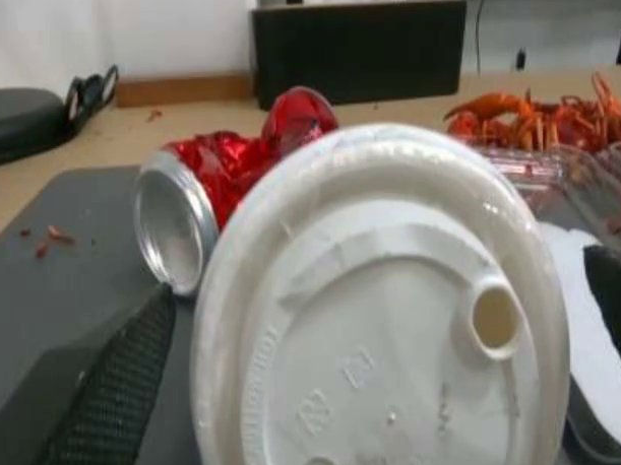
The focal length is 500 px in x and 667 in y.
Operator: What's the straight distance from the spot at (290, 213) over to the spot at (618, 441)? Report lengths in meters. Round it. Leave out the unit.
Robot: 0.12
Operator: The spot at (618, 441) or the spot at (290, 213): which one is nearer the camera?
Robot: spot at (290, 213)
Operator: Range to the spot at (45, 278)? Report lengths in meters. Round it. Leave out the unit.
Robot: 0.27
